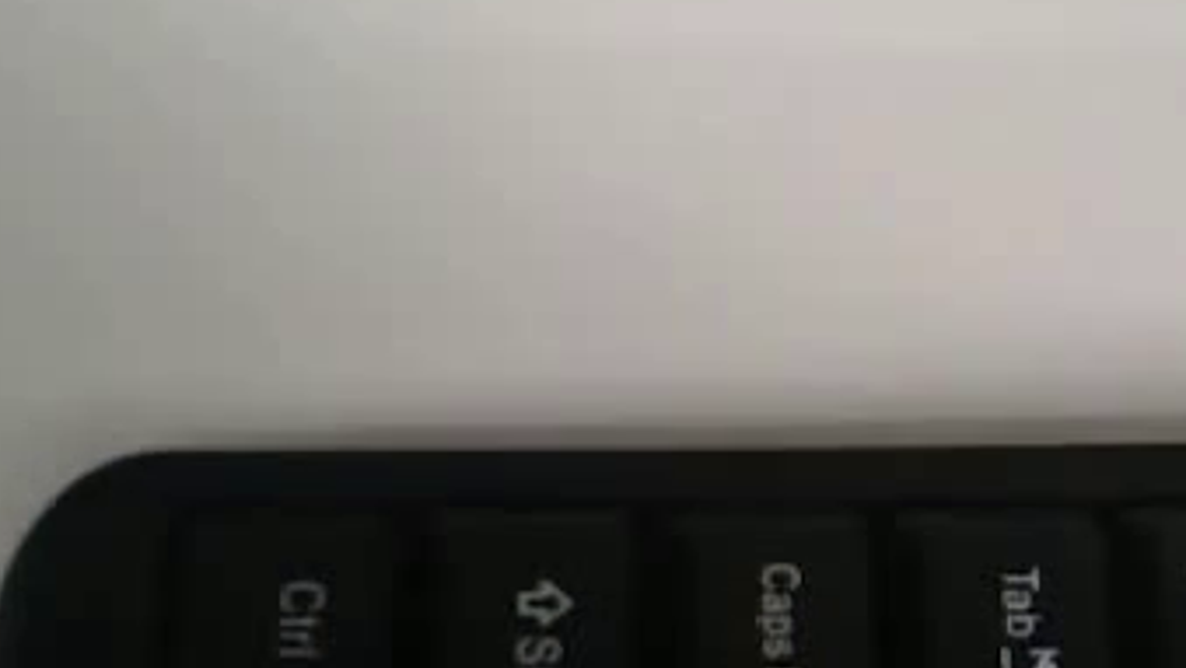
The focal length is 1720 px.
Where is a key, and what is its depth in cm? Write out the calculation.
Location: (288, 596)
Edge pixels: (180, 638), (390, 638)
Size in pixels = 390 - 180 = 210 px
Physical size ≈ 1.6 cm
Distance = focal length * physical size / size in pixels = 1720 * 1.6 / 210 = 13.1 cm
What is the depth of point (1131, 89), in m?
0.176
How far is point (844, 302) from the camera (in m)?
0.166
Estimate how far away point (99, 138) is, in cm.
16.8
